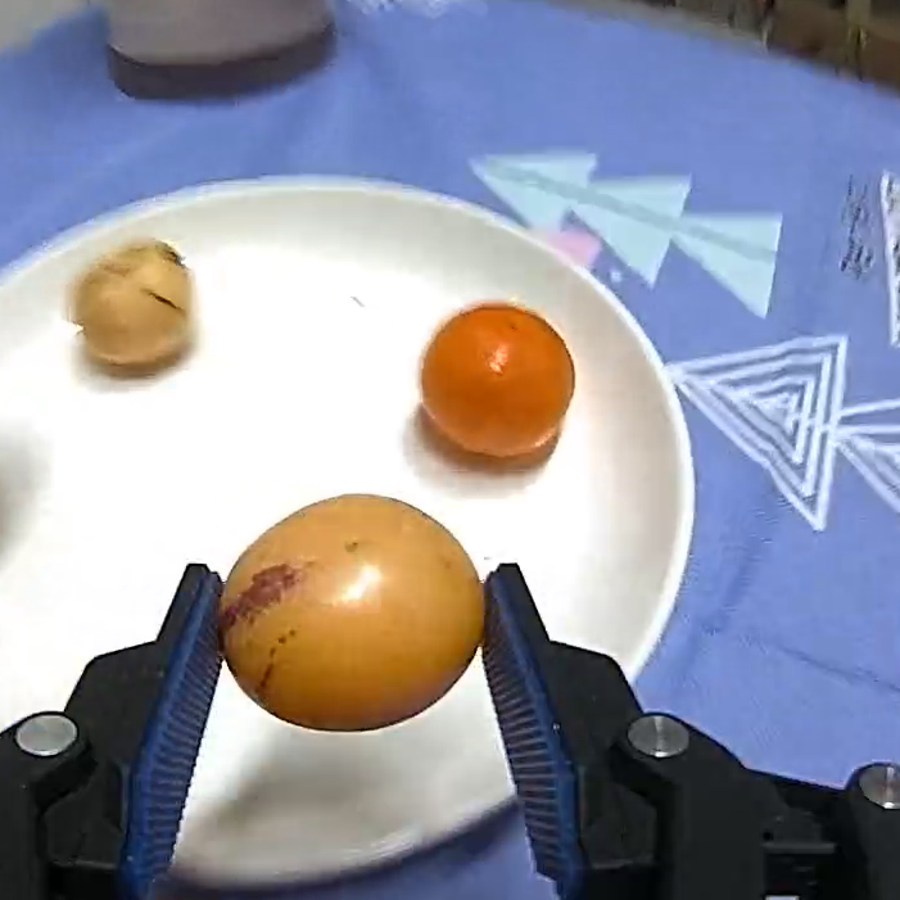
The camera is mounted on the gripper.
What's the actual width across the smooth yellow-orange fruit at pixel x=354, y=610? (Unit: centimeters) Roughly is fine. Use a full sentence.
To fit around the smooth yellow-orange fruit at pixel x=354, y=610, the fingers should spread 4 cm.
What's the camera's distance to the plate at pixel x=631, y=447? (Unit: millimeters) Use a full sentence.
From where the picture was taken, the plate at pixel x=631, y=447 is about 225 mm away.
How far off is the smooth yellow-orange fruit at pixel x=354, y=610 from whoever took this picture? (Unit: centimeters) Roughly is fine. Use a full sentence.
In this image, the depth of the smooth yellow-orange fruit at pixel x=354, y=610 is roughly 11 cm.
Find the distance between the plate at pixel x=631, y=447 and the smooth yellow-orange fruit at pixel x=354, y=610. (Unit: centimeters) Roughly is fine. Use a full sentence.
The estimated distance from the smooth yellow-orange fruit at pixel x=354, y=610 to the plate at pixel x=631, y=447 is 14 cm.
